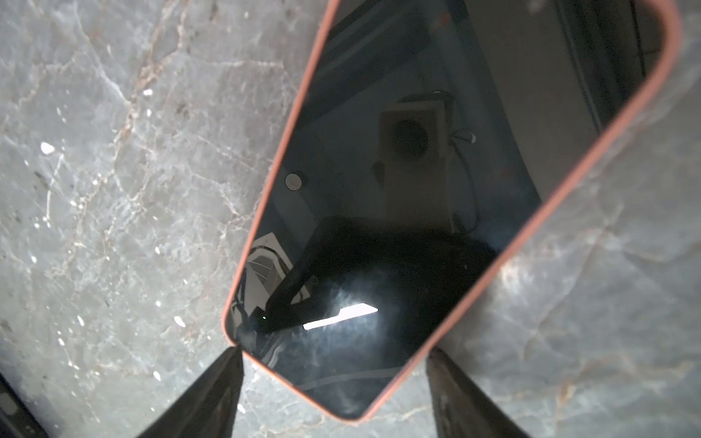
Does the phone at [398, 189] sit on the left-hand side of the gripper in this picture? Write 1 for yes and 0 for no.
0
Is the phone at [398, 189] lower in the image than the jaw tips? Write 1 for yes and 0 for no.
0
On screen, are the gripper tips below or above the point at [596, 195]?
below
